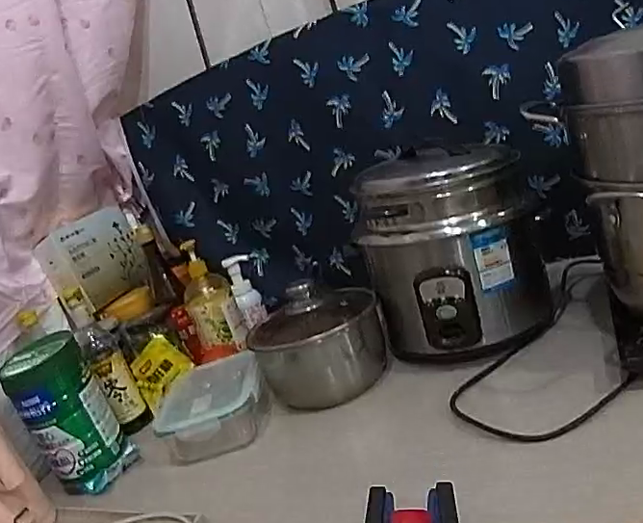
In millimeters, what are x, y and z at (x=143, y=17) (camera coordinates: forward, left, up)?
(1164, 388, 525)

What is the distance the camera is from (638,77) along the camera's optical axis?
1.622 feet

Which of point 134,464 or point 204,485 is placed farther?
point 134,464

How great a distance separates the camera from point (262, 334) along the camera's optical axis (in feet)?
2.64

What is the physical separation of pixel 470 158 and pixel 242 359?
1.403 feet

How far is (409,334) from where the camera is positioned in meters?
0.77

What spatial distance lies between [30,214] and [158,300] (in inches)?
11.25

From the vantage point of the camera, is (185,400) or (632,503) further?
(185,400)

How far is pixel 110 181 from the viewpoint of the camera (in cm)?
115.8

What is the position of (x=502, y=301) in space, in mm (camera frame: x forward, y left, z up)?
(720, -226, -48)

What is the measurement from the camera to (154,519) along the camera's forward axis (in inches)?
23.42

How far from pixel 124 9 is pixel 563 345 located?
1021mm

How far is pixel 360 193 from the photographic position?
0.78 meters

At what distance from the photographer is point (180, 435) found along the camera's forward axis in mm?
721

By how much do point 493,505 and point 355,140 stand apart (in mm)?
679

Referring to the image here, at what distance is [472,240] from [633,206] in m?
0.21

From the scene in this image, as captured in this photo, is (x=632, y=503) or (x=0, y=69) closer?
(x=632, y=503)

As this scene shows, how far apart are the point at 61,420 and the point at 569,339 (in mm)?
686

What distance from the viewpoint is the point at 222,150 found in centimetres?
110.8

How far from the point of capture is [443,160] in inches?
28.97

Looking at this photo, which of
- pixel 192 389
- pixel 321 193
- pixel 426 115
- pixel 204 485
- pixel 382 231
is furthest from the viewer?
pixel 321 193

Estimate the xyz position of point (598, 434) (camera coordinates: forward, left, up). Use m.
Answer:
(0.522, -0.270, -0.166)

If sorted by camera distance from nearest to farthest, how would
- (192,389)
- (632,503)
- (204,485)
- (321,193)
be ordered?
(632,503), (204,485), (192,389), (321,193)
